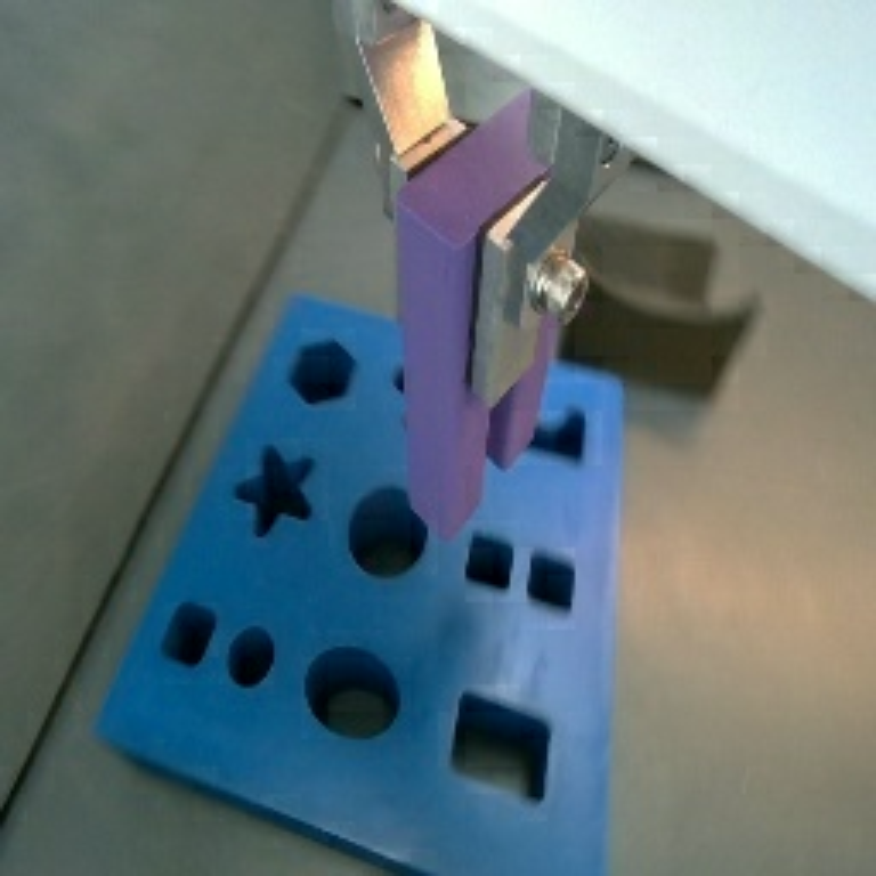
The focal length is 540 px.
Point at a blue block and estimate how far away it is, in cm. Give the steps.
Pixel: (302, 576)
Opposite edges: (183, 539), (610, 651)
Apparent size = √((610 − 183)² + (651 − 539)²) = 441 px
True size ≈ 22.3 cm
Distance from the camera = focal length × true size ÷ apparent size = 540 × 22.3 ÷ 441 = 27.3 cm
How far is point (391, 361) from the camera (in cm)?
34.4
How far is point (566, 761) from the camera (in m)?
0.24
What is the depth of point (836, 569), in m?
0.34
